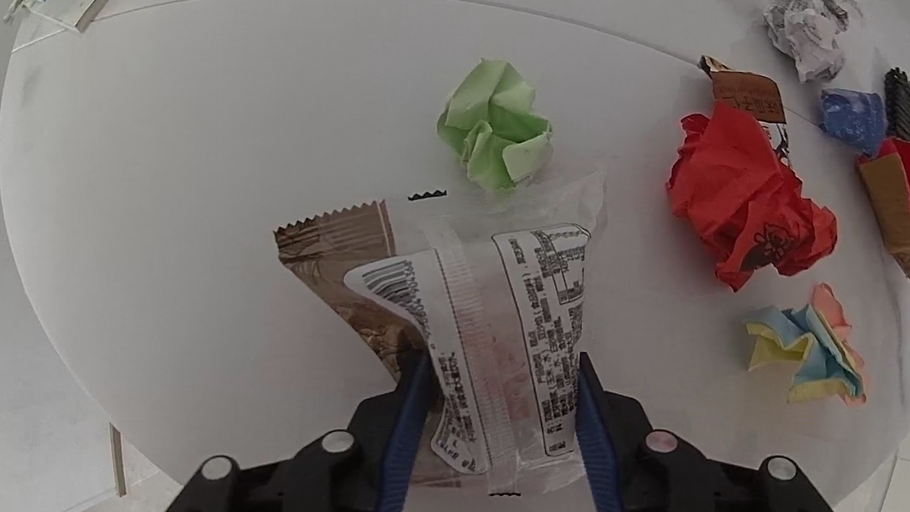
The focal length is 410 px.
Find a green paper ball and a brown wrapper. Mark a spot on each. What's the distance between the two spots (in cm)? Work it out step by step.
Green paper ball: pixel (495, 123), depth ~ 12.1 cm
Brown wrapper: pixel (345, 261), depth ~ 10.1 cm
Offset in the image plane ~ 5.7 cm
Depth offset = 12.1 - 10.1 = 2.0 cm
Total distance = sqrt(offset in the image plane**2 + depth offset**2) = sqrt(5.7**2 + 2.0**2) = 6.0 cm
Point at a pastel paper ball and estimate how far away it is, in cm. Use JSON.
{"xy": [804, 347], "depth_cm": 11.9}
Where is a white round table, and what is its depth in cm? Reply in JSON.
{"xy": [236, 99], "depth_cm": 13.4}
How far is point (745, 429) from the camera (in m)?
0.145
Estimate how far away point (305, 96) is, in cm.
13.8
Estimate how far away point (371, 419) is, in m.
0.086
